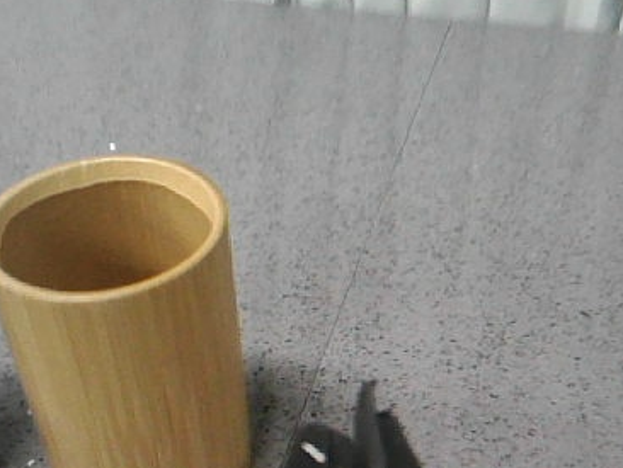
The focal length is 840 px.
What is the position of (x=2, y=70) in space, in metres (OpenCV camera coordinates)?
(-0.241, -0.128, 0.671)

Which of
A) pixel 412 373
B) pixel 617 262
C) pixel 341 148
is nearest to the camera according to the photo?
pixel 412 373

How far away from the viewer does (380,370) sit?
1.314 ft

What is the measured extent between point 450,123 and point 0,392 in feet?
1.133

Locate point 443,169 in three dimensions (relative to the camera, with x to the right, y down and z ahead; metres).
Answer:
(0.086, -0.042, 0.542)

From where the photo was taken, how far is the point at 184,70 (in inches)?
26.18

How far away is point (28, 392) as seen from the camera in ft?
0.970

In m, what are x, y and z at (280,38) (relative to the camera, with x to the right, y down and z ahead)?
(-0.026, -0.163, 0.706)

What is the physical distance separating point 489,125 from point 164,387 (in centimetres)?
37.3

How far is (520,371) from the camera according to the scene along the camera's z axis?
396mm

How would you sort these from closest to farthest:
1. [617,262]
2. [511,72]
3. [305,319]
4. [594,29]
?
[305,319] < [617,262] < [511,72] < [594,29]

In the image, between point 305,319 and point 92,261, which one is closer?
point 92,261

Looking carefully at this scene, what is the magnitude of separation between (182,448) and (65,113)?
37.7 centimetres

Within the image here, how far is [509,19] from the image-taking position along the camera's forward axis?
717 mm

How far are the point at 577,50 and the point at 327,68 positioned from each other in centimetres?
20.2

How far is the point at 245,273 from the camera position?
0.463m

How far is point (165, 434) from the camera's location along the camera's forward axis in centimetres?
29.4

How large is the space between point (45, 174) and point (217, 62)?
0.389 meters

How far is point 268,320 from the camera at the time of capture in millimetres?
431

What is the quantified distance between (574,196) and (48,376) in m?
0.350

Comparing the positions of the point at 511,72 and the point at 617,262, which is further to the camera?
the point at 511,72

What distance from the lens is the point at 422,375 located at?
0.396m

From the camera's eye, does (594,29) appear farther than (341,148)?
Yes
